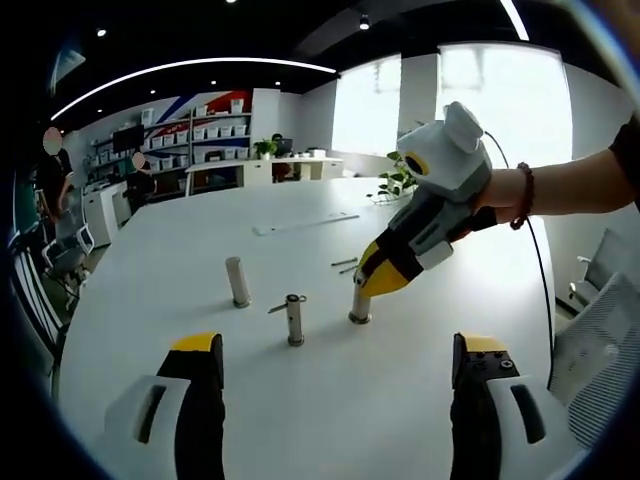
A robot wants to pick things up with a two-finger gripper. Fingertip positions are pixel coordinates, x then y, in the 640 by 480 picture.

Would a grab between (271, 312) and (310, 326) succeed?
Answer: Yes

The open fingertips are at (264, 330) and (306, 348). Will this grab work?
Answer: No

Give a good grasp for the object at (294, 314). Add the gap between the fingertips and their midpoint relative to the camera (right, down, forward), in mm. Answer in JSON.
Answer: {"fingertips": [[265, 317], [316, 323]], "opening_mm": 52, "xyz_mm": [-42, 76, 197]}

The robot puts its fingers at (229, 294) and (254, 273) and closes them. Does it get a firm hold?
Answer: Yes

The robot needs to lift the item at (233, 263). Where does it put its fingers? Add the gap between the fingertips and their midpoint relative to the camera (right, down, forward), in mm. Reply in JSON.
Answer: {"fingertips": [[221, 284], [252, 278]], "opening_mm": 41, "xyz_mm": [-119, 48, 242]}

